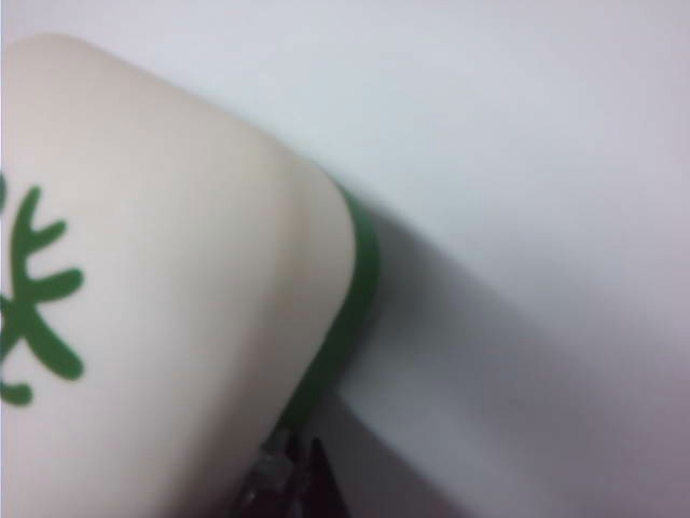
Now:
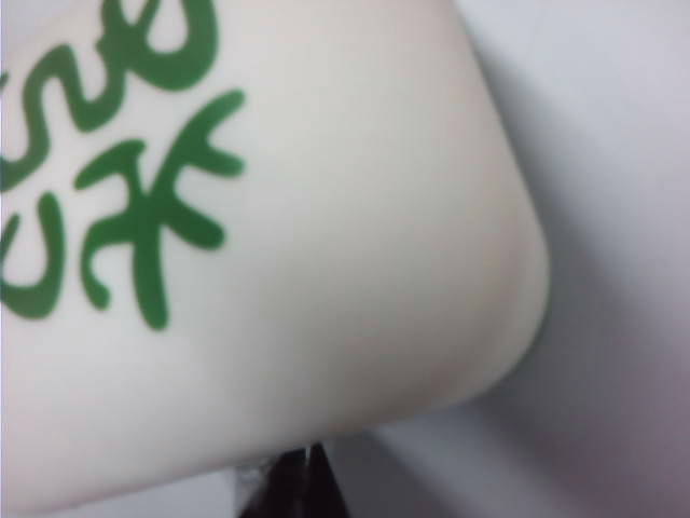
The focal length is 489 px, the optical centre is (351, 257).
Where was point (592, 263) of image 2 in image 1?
out of view
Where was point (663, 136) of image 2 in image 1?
out of view
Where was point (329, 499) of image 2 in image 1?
on the gripper
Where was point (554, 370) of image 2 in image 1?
out of view
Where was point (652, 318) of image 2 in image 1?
out of view
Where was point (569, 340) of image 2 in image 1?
out of view
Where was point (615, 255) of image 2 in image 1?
out of view
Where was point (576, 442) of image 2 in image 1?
out of view
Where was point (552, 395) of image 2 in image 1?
out of view
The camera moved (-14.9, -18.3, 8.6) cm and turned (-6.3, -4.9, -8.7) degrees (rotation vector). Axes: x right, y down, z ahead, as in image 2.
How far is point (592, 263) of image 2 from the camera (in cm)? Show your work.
Match in image 1: out of view, so can't triangulate
Depth by eye ≈ 10.3 cm
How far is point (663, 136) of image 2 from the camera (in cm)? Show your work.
Match in image 1: out of view, so can't triangulate
Depth by eye ≈ 10.0 cm
